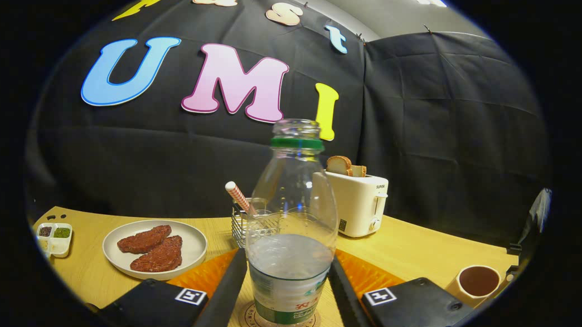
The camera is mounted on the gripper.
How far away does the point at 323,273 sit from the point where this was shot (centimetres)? Approximately 10 cm
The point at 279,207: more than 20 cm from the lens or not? Nope
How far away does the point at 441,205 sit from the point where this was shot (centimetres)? Approximately 67 cm
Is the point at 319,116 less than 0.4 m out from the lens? Nope
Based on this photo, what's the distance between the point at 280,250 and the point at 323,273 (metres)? Approximately 0.04 m
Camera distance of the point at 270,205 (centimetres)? Approximately 10 cm
